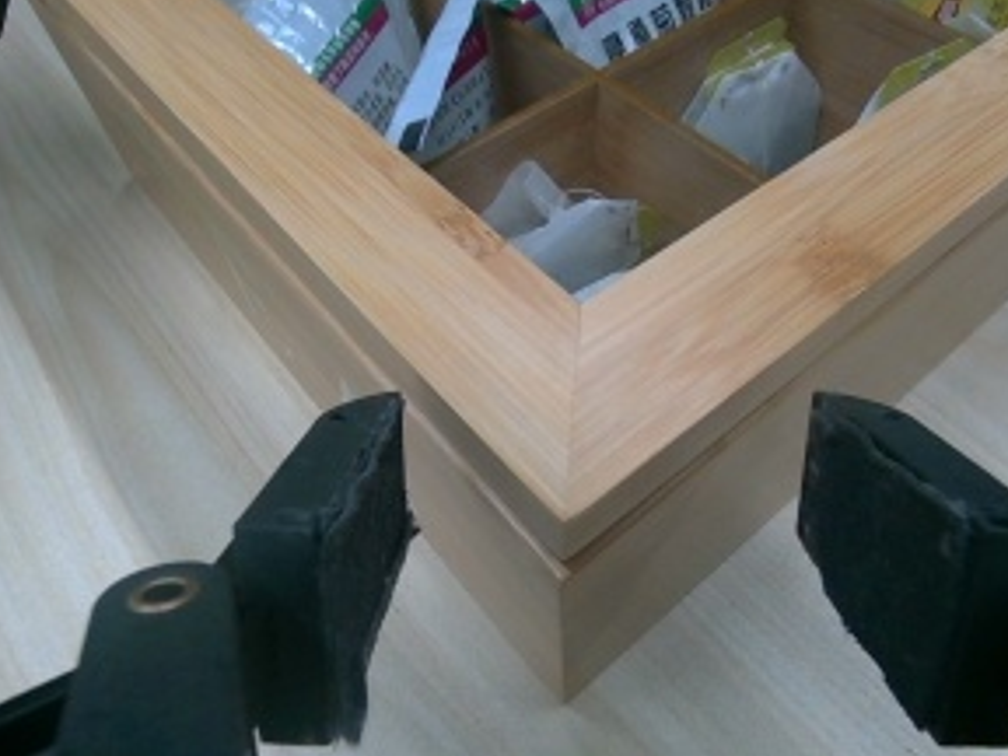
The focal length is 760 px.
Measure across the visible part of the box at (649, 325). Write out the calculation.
Actual size ≈ 12.6 cm
Edges: (649, 47), (649, 624)
Size in the image = 624 - 47 = 577 px
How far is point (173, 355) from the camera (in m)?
0.220
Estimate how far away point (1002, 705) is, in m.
0.072
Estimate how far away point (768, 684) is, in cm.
16.4
